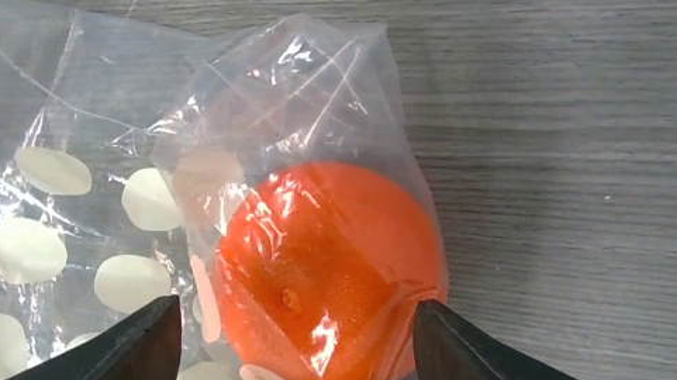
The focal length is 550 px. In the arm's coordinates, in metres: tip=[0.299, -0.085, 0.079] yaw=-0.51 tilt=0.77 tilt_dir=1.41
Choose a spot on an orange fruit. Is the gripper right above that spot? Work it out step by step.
Orange fruit: pixel (328, 258)
Spot straight below the gripper: (304, 301)
Gap right in the picture ≈ 0.006 m
Gap up in the picture ≈ 0.012 m
Picture right, in the arm's axes = (cos(yaw), sin(yaw)) = (cos(-0.51), sin(-0.51)) = (0.873, -0.488)
Picture up, in the arm's axes = (-sin(yaw), cos(yaw)) = (0.488, 0.873)
Move = gap right * picture right + gap up * picture up = 0.006 * (0.873, -0.488) + 0.012 * (0.488, 0.873) = (0.011, 0.008) m
Goal = tip + move = (0.299, -0.085) + (0.011, 0.008) = (0.310, -0.077) m
Distance to move = sqrt(0.011^2 + 0.008^2) = 0.014 m
Lined up (within 0.02 m)? 0.014 < 0.02, so yes
